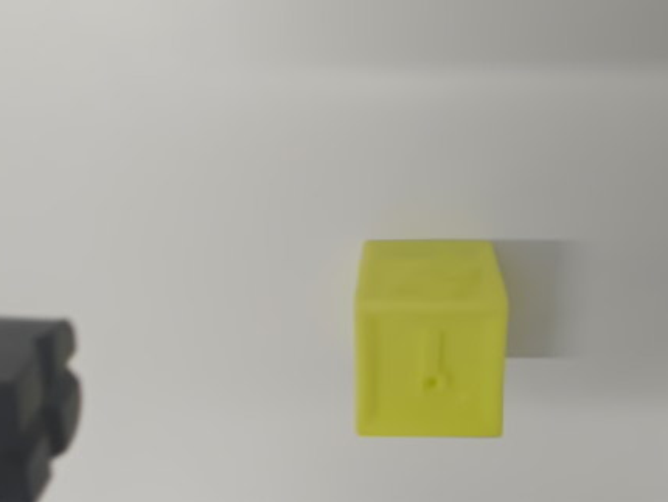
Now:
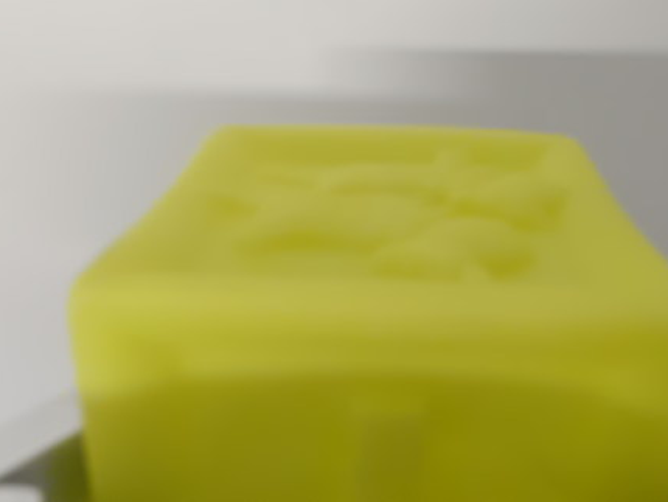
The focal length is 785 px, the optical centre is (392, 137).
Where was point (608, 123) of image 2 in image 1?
[544, 274]
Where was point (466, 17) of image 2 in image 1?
[467, 224]
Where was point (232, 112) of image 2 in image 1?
[344, 275]
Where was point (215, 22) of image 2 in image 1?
[335, 230]
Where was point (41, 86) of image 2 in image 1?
[243, 265]
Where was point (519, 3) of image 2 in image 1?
[494, 216]
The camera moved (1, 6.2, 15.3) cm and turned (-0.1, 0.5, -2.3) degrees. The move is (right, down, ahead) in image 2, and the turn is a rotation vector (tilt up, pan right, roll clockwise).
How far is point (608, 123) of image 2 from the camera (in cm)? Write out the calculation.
In image 1: (544, 274)
Lens distortion: small
With the camera's turn undone = (544, 274) rotated by (0.1, -0.5, 2.3) degrees = (531, 278)
Disparity in y = 278 - 123 = 155 px
Pixels from centre = 278 - 137 = 141 px
Depth = (focal length * move down - pixels from centre * move ahead) / disparity = (785 * 6.2 - 141 * 15.3) / 155 = (4867 - 2157.3) / 155 = 2709.7 / 155 = 17.5 cm
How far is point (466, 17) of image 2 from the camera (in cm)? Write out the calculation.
In image 1: (467, 224)
Lens distortion: small
With the camera's turn undone = (467, 224) rotated by (0.1, -0.5, 2.3) degrees = (457, 225)
Disparity in y = 225 - 17 = 208 px
Pixels from centre = 225 - 137 = 88 px
Depth = (focal length * move down - pixels from centre * move ahead) / disparity = (785 * 6.2 - 88 * 15.3) / 208 = (4867 - 1346.4) / 208 = 3520.6 / 208 = 16.9 cm
